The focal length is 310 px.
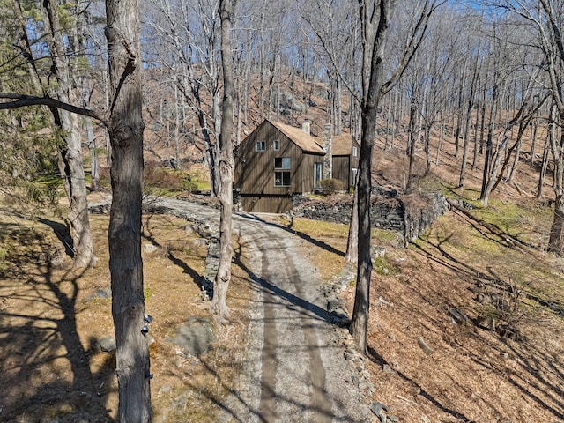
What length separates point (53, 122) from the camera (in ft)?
31.0

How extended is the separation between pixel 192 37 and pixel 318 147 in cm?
1410

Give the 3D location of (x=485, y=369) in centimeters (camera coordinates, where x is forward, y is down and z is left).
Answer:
(901, 456, -586)

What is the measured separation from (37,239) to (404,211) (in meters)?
18.0

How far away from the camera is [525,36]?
1029 inches

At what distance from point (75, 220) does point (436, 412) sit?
11.3m

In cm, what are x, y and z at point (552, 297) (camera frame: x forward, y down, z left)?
(1398, 385, -1213)

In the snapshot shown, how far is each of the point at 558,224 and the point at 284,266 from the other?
14310 millimetres

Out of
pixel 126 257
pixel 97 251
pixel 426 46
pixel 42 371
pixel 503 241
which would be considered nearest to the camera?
pixel 126 257

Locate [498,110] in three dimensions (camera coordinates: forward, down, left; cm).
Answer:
(5294, -1711, -3668)

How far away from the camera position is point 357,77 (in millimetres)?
37844

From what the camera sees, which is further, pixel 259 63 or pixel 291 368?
pixel 259 63

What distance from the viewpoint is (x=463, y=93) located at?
3903cm

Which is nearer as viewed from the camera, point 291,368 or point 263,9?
point 291,368

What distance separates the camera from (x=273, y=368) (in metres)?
7.16

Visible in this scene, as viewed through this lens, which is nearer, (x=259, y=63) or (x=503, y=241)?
(x=503, y=241)

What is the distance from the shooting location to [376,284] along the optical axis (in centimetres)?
1211

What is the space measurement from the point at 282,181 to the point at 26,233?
17.6 m

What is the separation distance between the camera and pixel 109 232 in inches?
161

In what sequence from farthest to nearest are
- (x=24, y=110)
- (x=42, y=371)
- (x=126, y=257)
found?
1. (x=24, y=110)
2. (x=42, y=371)
3. (x=126, y=257)

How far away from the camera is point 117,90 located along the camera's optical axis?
3965mm

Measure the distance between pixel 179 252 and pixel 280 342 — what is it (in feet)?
23.0

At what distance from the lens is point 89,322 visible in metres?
7.85
